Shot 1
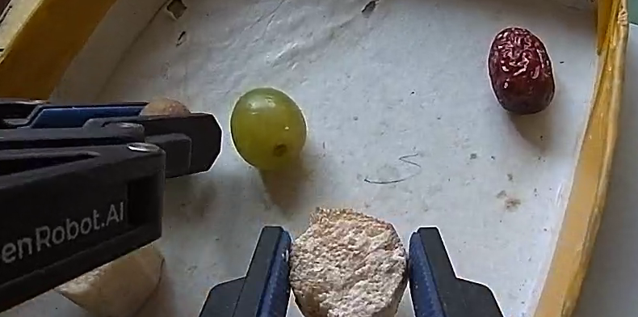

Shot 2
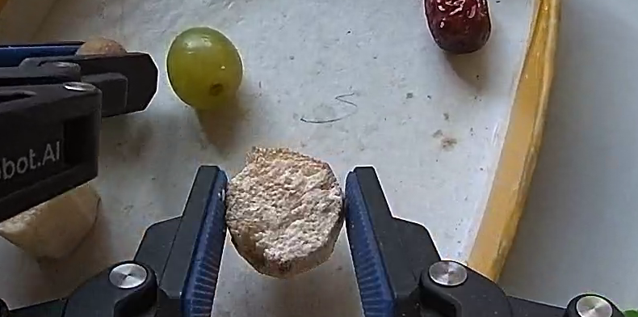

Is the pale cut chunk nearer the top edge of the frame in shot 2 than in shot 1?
yes
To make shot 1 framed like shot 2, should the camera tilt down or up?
down
